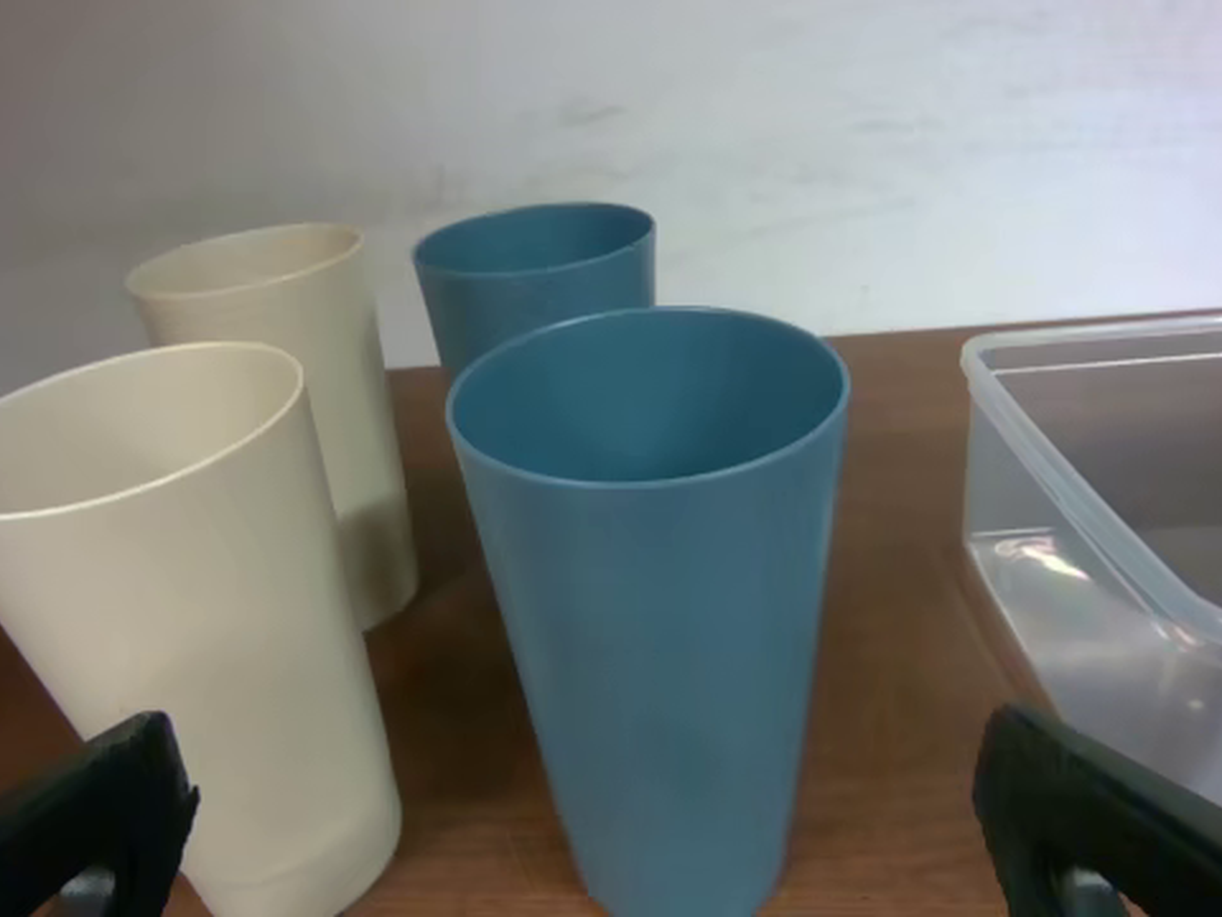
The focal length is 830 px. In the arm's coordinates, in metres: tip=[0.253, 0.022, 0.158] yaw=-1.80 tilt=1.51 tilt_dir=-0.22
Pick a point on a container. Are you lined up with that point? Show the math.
Container: at (1144, 421)
Going straight down, the gripper lands: below the picture
Error right in the picture ~ 0.230 m
Error up in the picture ~ 0.250 m
Picture right, in the arm's axes = (cos(yaw), sin(yaw)) = (cos(-1.80), sin(-1.80)) = (-0.227, -0.974)
Picture up, in the arm's axes = (-sin(yaw), cos(yaw)) = (0.974, -0.227)
Move = error right * picture right + error up * picture up = 0.230 * (-0.227, -0.974) + 0.250 * (0.974, -0.227) = (0.191, -0.281) m
Goal = tip + move = (0.253, 0.022) + (0.191, -0.281) = (0.444, -0.259) m
Distance to move = sqrt(0.191**2 + (-0.281)**2) = 0.340 m
Lined up (within 0.02 m)? 0.340 >= 0.02, so no
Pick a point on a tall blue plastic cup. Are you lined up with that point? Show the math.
Tall blue plastic cup: at (647, 421)
Going straight down, the gripper lands: below the picture
Error right in the picture ~ 0.014 m
Error up in the picture ~ 0.148 m
Picture right, in the arm's axes = (cos(yaw), sin(yaw)) = (cos(-1.80), sin(-1.80)) = (-0.227, -0.974)
Picture up, in the arm's axes = (-sin(yaw), cos(yaw)) = (0.974, -0.227)
Move = error right * picture right + error up * picture up = 0.014 * (-0.227, -0.974) + 0.148 * (0.974, -0.227) = (0.141, -0.047) m
Goal = tip + move = (0.253, 0.022) + (0.141, -0.047) = (0.394, -0.025) m
Distance to move = sqrt(0.141**2 + (-0.047)**2) = 0.149 m
Lined up (within 0.02 m)? 0.149 >= 0.02, so no
